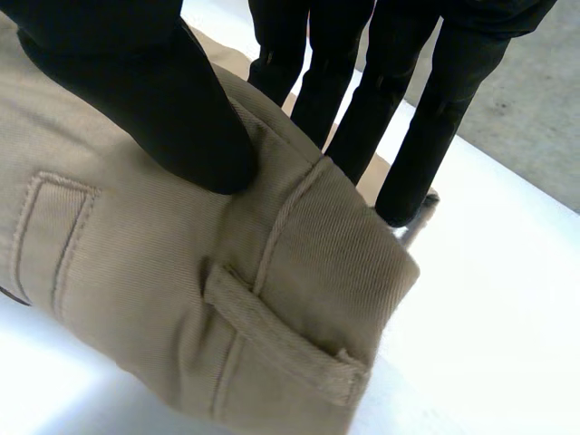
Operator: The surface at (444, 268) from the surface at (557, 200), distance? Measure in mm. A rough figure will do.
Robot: 437
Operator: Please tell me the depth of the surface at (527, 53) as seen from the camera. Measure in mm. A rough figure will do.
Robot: 543
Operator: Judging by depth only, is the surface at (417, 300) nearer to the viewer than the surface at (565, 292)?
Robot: yes
